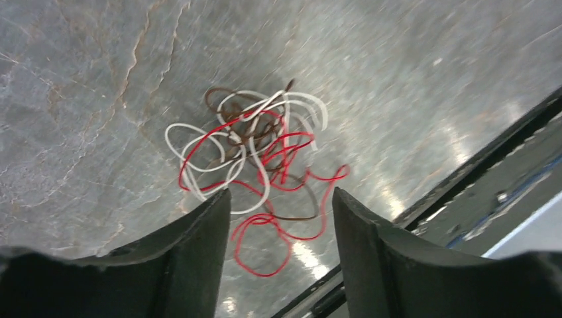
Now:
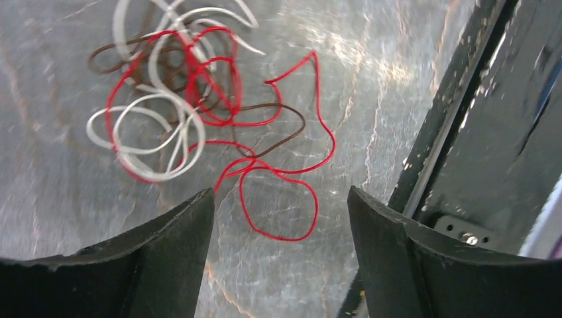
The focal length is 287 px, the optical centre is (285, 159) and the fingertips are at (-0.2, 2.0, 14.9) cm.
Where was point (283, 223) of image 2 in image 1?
[253, 258]
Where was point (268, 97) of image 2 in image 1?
[300, 173]
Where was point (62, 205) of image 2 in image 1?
[102, 170]
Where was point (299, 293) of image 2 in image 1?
[233, 309]
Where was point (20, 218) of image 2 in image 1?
[58, 163]
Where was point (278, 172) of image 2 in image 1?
[274, 224]
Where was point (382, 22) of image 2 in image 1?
[390, 164]
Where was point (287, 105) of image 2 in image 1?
[308, 183]
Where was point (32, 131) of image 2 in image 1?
[118, 107]
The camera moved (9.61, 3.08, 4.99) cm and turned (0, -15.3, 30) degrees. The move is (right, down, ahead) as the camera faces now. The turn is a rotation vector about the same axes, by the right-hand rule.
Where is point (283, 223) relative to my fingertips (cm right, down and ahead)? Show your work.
Same point in image 1: (253, 258)
Lens distortion: small
Corrected for the turn = (253, 258) rotated by (0, 15.3, -30) degrees = (382, 244)
Parallax in x = 382 - 283 = 99 px
Pixels from centre = 382 - 285 = 97 px
Depth = (focal length · move right - pixels from centre · move ahead) / parallax = (287 · 9.61 - 97 · 4.99) / 99 = (2758.07 - 484.03) / 99 = 2274.04 / 99 = 23.0 cm
Right of the camera = (x - centre x) · depth / focal length = (283 - 285) · 23.0 / 287 = -0.2 cm
Down from the camera = (y - centre y) · depth / focal length = (223 - 159) · 23.0 / 287 = 5.1 cm
From the fingertips = (right, down, depth) - fingertips = (-0.2, 5.1, 23.0) - (-0.2, 2.0, 14.9) = (0.0, 3.1, 8.1) cm
Between the fingers? no
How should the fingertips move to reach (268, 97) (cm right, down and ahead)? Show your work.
Same point in image 1: (300, 173)
Lens distortion: small
Corrected for the turn = (300, 173) rotated by (0, 15.3, -30) degrees = (382, 143)
Parallax in x = 382 - 268 = 114 px
Pixels from centre = 382 - 285 = 97 px
Depth = (focal length · move right - pixels from centre · move ahead) / parallax = (287 · 9.61 - 97 · 4.99) / 114 = (2758.07 - 484.03) / 114 = 2274.04 / 114 = 19.9 cm
Right of the camera = (x - centre x) · depth / focal length = (268 - 285) · 19.9 / 287 = -1.2 cm
Down from the camera = (y - centre y) · depth / focal length = (97 - 159) · 19.9 / 287 = -4.3 cm
From the fingertips = (right, down, depth) - fingertips = (-1.2, -4.3, 19.9) - (-0.2, 2.0, 14.9) = (-1.0, -6.3, 5.0) cm
Between the fingers? no
